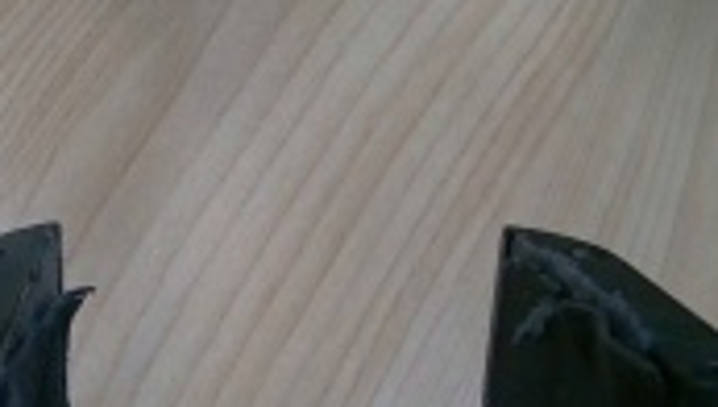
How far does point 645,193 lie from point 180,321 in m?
0.119

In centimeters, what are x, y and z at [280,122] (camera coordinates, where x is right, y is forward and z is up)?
(-1.7, 18.8, 1.6)

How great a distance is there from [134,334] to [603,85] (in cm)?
13.5

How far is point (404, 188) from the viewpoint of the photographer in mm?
194

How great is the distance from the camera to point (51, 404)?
8.9 centimetres

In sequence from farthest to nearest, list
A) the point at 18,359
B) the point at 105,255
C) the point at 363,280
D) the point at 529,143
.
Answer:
1. the point at 529,143
2. the point at 363,280
3. the point at 105,255
4. the point at 18,359

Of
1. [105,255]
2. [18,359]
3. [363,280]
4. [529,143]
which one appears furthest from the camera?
[529,143]

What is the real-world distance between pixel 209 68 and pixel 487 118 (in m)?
0.065

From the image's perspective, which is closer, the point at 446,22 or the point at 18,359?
the point at 18,359

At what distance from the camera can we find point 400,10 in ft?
0.709

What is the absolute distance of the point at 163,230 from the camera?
16.5 cm

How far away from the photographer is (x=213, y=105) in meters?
0.182

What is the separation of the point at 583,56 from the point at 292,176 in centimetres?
9.0

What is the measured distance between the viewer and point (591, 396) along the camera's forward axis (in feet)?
0.277

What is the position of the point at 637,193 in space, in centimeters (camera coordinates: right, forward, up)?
(6.2, 22.3, 0.2)

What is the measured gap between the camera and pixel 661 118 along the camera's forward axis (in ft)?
0.780

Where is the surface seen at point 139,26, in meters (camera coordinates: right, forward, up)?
(-0.045, 0.182, 0.036)

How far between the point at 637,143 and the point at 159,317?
128 mm

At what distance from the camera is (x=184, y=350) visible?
0.513 feet

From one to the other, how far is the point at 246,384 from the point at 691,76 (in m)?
0.150

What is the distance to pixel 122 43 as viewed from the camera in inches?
7.05

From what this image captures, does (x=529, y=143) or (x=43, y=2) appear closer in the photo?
(x=43, y=2)

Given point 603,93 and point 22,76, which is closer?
point 22,76
